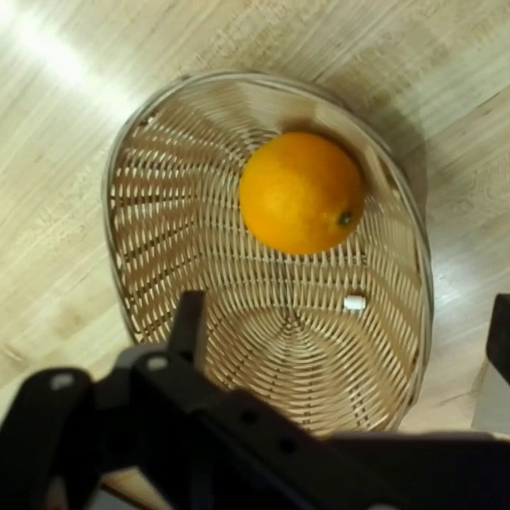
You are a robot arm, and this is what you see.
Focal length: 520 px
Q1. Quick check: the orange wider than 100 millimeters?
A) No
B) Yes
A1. A

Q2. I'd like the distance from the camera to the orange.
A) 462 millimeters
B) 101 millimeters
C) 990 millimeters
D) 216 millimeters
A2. D

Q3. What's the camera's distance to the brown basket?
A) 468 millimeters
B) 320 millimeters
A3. B

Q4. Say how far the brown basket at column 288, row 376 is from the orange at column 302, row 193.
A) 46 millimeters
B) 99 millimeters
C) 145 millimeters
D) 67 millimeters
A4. C

